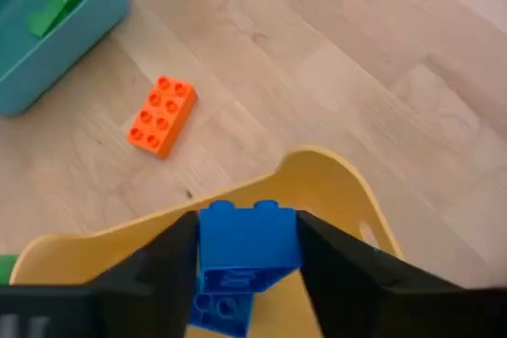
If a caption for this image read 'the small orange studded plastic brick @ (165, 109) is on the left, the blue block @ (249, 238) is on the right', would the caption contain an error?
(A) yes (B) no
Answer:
(B) no
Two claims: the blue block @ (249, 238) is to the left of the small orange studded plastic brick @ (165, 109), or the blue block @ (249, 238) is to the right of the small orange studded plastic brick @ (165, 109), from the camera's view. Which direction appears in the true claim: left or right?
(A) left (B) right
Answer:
(B) right
